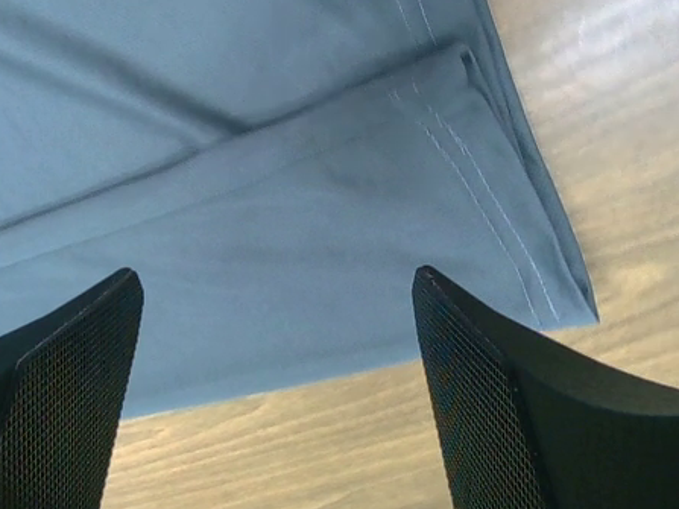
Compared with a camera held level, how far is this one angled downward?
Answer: ~55 deg.
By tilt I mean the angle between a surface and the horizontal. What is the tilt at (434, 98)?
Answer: ~1 deg.
